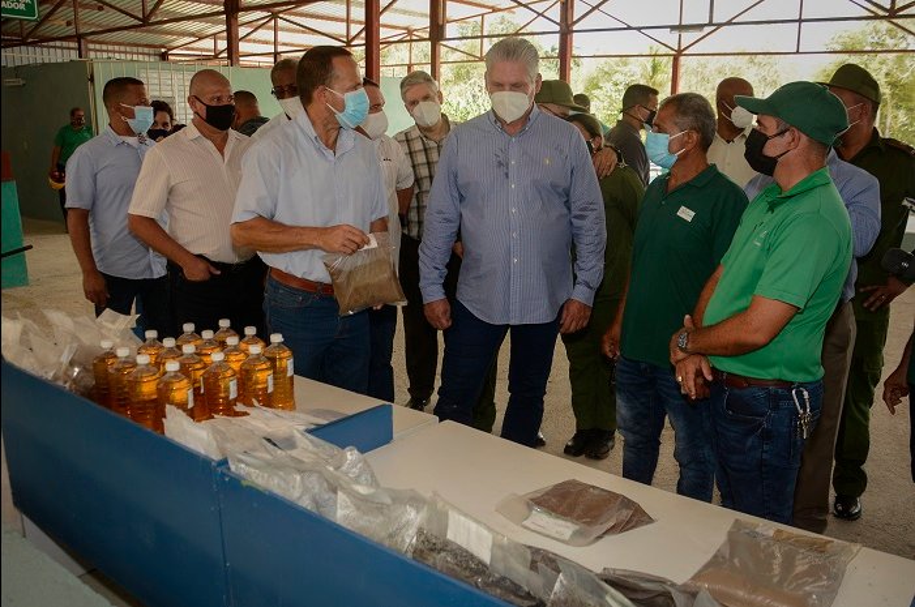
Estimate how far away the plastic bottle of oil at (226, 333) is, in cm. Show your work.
Opposite edges: (225, 318), (237, 341)
Actual size ≈ 7.1 cm
Size in pixels = √((237 - 225)² + (341 - 318)²) = 26 px
Focal length ≈ 750 px
Distance = focal length × actual size / size in pixels = 750 × 7.1 / 26 = 204.8 cm
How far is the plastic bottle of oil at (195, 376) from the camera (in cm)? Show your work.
Opposite edges: (188, 343), (206, 418)
Actual size ≈ 18.5 cm
Size in pixels = √((206 - 188)² + (418 - 343)²) = 77 px
Distance = focal length × actual size / size in pixels = 750 × 18.5 / 77 = 180.2 cm
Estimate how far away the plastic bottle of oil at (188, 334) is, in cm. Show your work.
Opposite edges: (188, 322), (188, 343)
Actual size ≈ 5.9 cm
Size in pixels = 343 - 322 = 21 px
Distance = focal length × actual size / size in pixels = 750 × 5.9 / 21 = 210.7 cm
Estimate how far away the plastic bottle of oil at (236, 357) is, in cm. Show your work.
Opposite edges: (230, 335), (237, 374)
Actual size ≈ 10.1 cm
Size in pixels = √((237 - 230)² + (374 - 335)²) = 40 px
Distance = focal length × actual size / size in pixels = 750 × 10.1 / 40 = 189.4 cm
